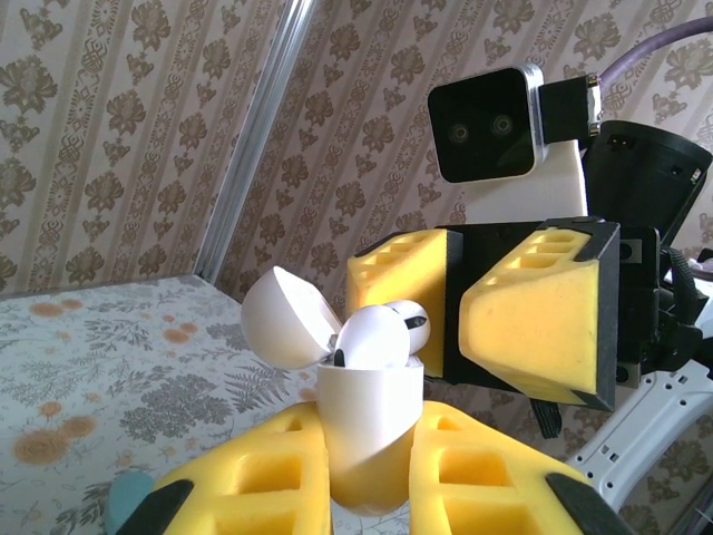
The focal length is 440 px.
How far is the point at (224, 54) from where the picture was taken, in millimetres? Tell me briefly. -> Looking through the camera, the point at (224, 54) is about 785 millimetres away.
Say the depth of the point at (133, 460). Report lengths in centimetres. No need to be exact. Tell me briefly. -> Along the camera's viewing axis, the point at (133, 460) is 46 centimetres out.
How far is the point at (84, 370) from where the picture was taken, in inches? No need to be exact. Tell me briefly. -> The point at (84, 370) has a depth from the camera of 22 inches.
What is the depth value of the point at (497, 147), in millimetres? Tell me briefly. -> Looking through the camera, the point at (497, 147) is about 175 millimetres away.
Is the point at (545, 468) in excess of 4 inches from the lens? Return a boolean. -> False
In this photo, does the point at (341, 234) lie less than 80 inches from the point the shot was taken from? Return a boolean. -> True
